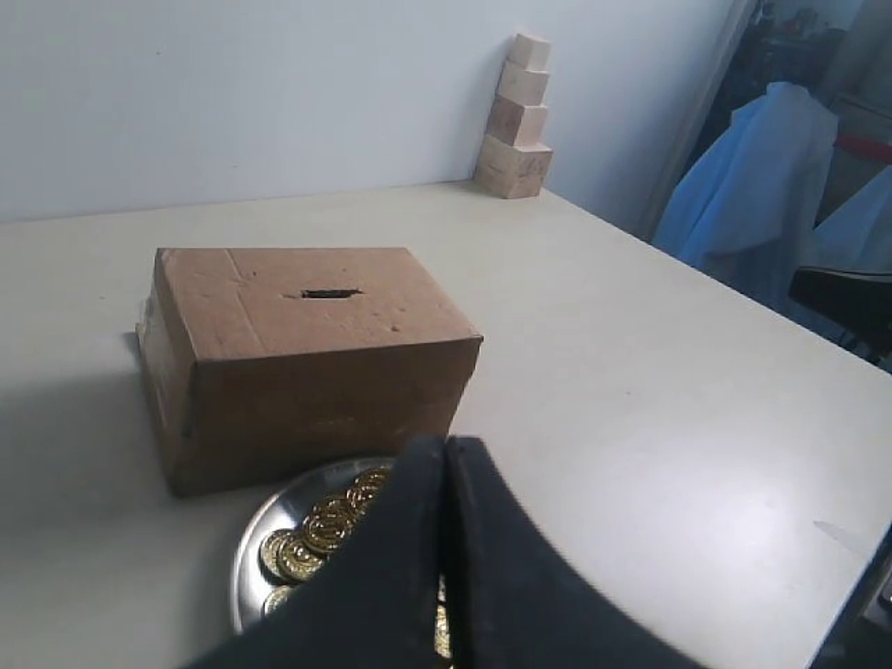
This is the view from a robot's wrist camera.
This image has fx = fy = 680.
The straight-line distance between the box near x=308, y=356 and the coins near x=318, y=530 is 0.11 m.
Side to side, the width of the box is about 0.16 m.
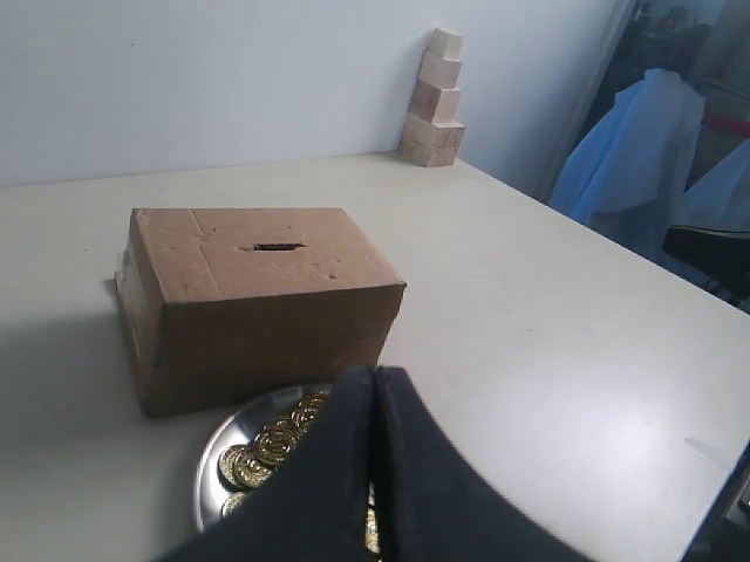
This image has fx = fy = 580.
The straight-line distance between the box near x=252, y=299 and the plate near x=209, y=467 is 0.11 m.
